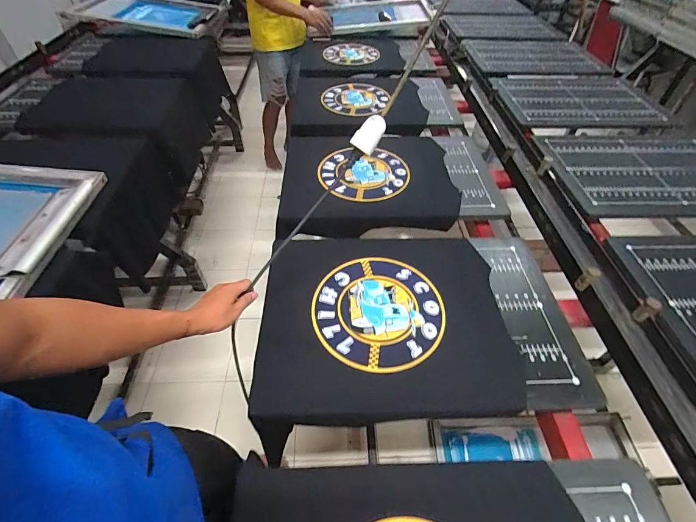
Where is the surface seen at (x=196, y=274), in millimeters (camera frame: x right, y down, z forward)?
(-776, 70, 1809)

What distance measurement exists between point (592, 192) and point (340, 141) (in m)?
0.79

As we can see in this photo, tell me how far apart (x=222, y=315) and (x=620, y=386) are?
5.438 ft

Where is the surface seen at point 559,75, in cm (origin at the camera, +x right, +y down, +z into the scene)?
(99.5, -87.4, 166.3)

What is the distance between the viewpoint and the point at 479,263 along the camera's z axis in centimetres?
78.8

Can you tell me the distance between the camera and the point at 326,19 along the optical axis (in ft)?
7.72

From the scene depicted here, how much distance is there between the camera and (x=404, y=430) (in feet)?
4.83

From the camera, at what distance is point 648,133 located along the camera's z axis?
4.073ft

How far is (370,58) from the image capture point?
1783mm

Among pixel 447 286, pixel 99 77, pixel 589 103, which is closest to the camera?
pixel 447 286

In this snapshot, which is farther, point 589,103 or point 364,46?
point 364,46

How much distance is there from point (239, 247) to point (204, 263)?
245mm

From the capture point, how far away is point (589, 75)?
5.338ft

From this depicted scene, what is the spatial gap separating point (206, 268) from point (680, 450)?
2085 millimetres

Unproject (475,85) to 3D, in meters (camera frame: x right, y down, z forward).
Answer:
(0.514, -0.708, 1.421)

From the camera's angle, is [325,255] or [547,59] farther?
[547,59]

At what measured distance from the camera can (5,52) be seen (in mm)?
1652

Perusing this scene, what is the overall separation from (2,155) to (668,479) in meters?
2.54

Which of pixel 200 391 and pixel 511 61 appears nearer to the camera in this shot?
pixel 200 391

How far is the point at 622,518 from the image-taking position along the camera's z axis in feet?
1.60

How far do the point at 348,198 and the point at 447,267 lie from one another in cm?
33.9

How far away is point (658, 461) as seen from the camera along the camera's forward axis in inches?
51.39

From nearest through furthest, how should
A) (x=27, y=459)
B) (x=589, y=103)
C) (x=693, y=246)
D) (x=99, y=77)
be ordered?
(x=27, y=459) → (x=693, y=246) → (x=589, y=103) → (x=99, y=77)
